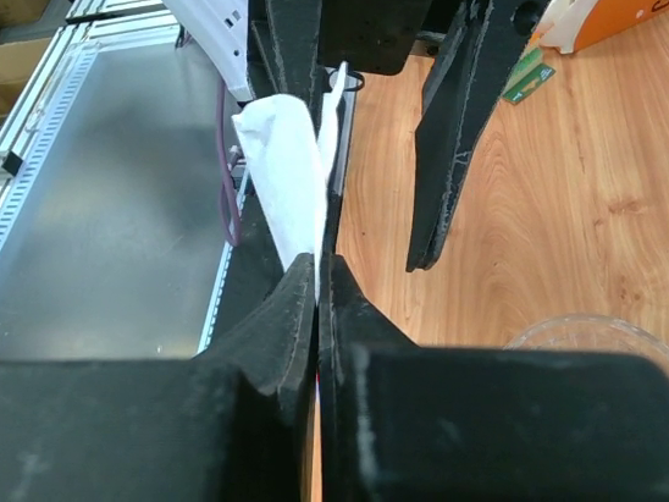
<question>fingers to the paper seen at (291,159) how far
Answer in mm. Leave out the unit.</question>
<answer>32</answer>
